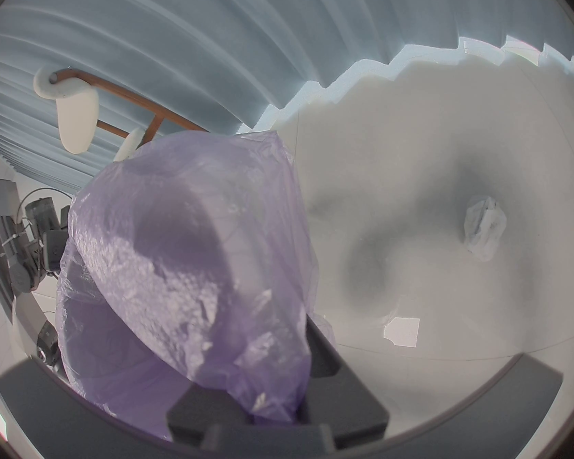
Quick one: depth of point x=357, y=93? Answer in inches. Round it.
18 in
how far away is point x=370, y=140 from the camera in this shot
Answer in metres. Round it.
0.40 m
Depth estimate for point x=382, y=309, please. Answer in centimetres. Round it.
31 cm
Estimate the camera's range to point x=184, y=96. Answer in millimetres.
565 mm
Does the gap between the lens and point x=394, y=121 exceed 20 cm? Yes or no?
Yes
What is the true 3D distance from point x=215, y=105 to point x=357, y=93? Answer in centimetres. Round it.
60 cm
